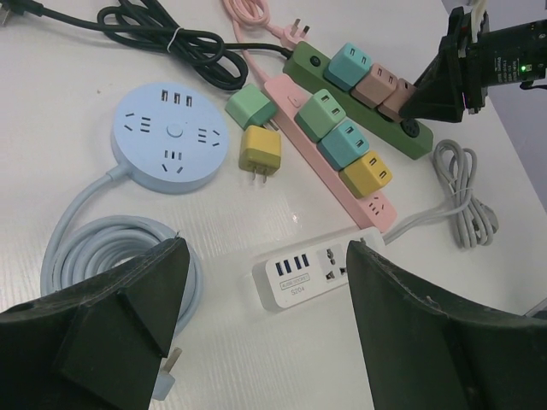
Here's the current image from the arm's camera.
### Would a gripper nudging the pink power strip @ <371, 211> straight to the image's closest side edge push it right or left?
Right.

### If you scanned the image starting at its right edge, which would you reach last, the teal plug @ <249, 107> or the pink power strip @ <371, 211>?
The teal plug.

